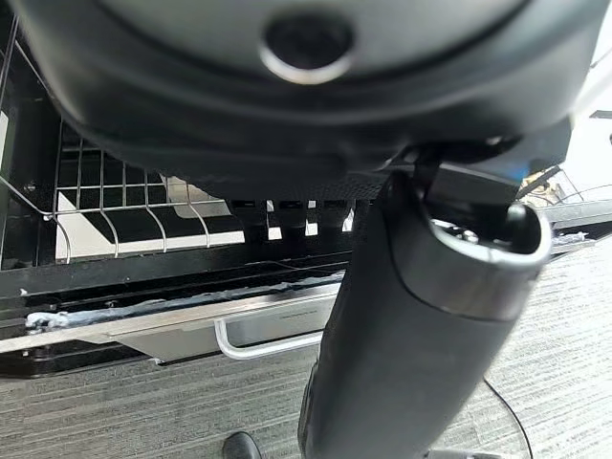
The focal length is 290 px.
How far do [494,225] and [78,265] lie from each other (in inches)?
6.98

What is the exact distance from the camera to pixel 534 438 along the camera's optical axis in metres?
0.741

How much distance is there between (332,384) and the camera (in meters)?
0.086

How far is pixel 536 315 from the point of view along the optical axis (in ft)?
2.854

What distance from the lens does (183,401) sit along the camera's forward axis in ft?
2.043

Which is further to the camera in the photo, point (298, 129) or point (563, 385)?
point (563, 385)

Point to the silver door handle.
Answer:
(268, 349)

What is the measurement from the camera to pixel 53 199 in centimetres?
27.0

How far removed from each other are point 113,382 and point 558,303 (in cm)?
121.4

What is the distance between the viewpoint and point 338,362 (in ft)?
0.267

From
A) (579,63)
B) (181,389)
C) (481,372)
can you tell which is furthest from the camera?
(181,389)

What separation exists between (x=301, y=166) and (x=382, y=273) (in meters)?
0.029

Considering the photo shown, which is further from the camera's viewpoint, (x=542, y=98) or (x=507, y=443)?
(x=507, y=443)

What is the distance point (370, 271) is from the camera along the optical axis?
0.067 meters

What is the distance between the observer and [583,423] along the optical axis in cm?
77.6

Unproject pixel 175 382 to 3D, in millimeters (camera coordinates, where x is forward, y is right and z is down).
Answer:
(632, -311, 309)

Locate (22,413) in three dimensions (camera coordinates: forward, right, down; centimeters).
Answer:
(56.4, -59.0, 34.5)

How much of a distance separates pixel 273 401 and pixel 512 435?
0.614 meters
